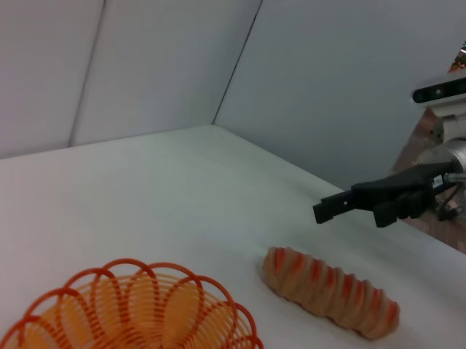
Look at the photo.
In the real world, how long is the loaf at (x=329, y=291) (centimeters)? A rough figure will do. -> Roughly 13 cm at its longest.
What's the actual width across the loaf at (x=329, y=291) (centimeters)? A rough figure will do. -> Something like 5 cm.
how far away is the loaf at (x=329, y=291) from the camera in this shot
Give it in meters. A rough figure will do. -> Maybe 0.41 m.
